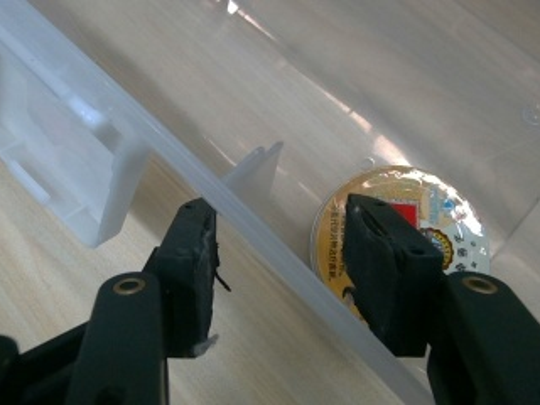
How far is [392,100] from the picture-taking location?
0.19m

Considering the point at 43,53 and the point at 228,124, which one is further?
the point at 228,124

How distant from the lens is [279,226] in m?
0.18

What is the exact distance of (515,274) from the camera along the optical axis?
0.18 metres

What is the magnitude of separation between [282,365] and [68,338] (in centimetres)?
11.7

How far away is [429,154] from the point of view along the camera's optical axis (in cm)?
18.8

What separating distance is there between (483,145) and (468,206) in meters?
0.06

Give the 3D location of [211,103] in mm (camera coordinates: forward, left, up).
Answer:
(188, 30, 51)

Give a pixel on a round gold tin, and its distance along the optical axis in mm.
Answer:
[414,210], 152 mm

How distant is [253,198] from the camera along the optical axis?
178 mm

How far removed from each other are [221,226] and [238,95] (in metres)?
0.07

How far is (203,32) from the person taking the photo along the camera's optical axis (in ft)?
0.64

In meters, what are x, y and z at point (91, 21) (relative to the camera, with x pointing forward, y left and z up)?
(0.195, 0.098, 0.100)

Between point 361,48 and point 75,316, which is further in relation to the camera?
point 361,48

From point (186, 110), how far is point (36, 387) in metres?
0.15

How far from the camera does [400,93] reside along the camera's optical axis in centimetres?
19.4

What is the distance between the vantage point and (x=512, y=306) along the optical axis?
0.213 ft

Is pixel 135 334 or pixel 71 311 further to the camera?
pixel 71 311
